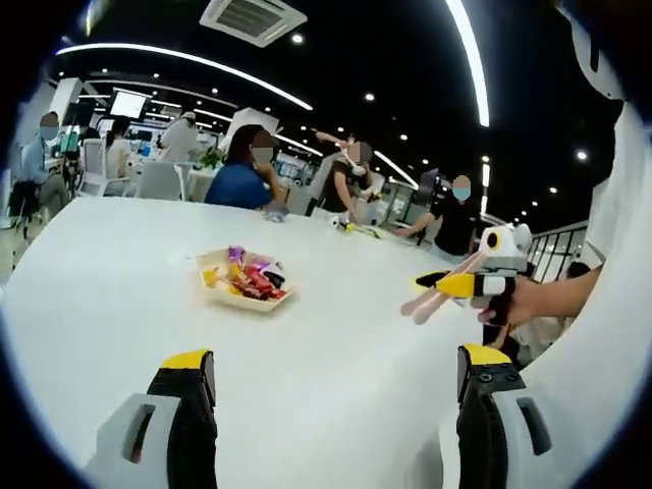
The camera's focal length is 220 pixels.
depth to pixel (x=483, y=121): 1.87 m
depth diff pixel (x=496, y=189) - pixel (x=232, y=340): 3.78 m
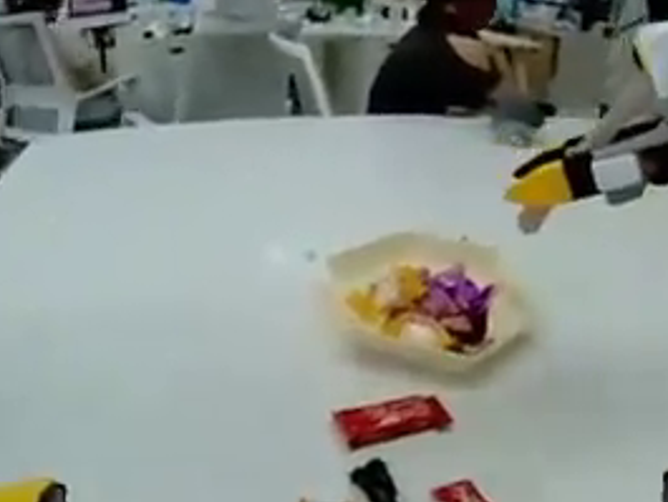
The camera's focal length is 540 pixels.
depth to pixel (x=636, y=137): 0.30 m
